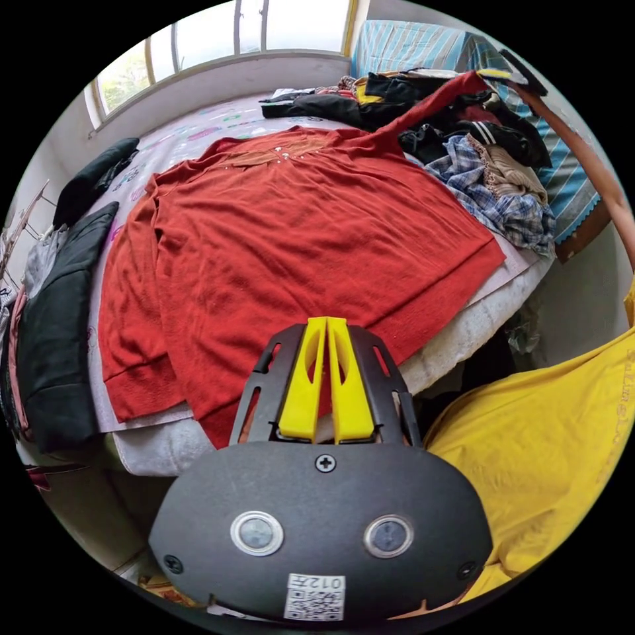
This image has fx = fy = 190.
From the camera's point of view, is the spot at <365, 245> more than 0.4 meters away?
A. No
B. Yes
A.
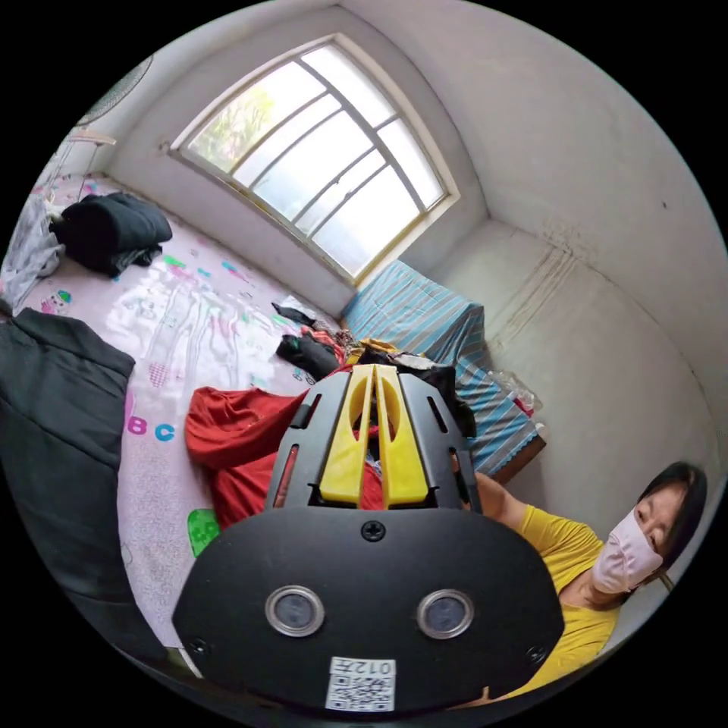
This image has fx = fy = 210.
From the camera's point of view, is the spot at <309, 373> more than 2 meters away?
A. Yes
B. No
B.
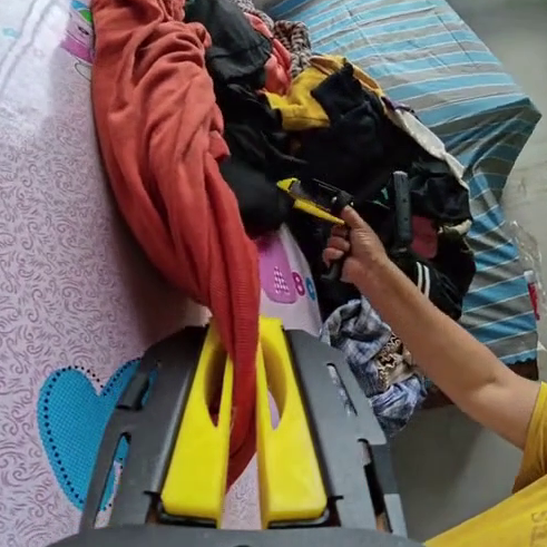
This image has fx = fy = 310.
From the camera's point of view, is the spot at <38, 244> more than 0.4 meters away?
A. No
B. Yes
A.
